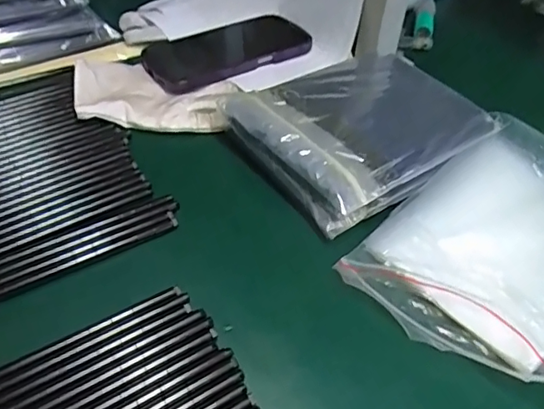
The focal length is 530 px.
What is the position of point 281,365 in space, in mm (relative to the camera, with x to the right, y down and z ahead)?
(6, 100, 328)

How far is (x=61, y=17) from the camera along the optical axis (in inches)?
20.88

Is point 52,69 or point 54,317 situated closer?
point 54,317

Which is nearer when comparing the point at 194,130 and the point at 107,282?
the point at 107,282

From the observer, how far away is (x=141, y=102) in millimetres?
482

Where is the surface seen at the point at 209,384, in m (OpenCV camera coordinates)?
(-0.035, 0.102, 0.298)

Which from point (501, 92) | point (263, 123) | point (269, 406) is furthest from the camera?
point (501, 92)

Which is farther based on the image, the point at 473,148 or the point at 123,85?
the point at 123,85

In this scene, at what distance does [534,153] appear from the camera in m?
0.440

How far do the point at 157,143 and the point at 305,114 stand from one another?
135 millimetres

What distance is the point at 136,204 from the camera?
0.398 m

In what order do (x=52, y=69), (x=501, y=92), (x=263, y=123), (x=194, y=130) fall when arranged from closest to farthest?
(x=263, y=123) < (x=194, y=130) < (x=52, y=69) < (x=501, y=92)

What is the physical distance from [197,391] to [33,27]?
0.407 metres

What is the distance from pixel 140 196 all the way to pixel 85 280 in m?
0.076

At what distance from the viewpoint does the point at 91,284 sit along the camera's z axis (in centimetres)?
37.2

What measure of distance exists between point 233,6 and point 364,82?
23.3 centimetres

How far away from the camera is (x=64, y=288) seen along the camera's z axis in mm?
359

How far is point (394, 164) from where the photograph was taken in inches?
15.43

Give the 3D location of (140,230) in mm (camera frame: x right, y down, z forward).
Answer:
(-95, 19, 380)

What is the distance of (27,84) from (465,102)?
41.3 centimetres

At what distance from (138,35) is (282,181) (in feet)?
0.894

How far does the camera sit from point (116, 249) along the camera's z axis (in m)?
0.369

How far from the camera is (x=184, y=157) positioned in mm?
463
